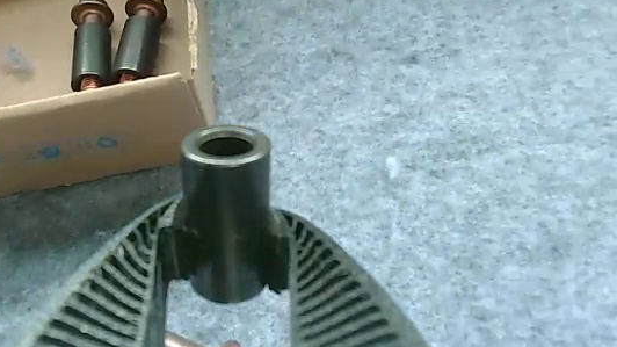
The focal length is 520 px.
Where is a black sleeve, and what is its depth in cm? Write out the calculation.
Position in the image: (223, 203)
Endpoints: (215, 126), (238, 302)
Size in pixels = sqrt((238 - 215)**2 + (302 - 126)**2) = 177 px
True size ~ 3.7 cm
Distance from the camera = focal length * true size / size in pixels = 520 * 3.7 / 177 = 10.9 cm
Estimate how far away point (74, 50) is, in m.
0.249
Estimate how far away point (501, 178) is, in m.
0.193
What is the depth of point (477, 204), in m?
0.189
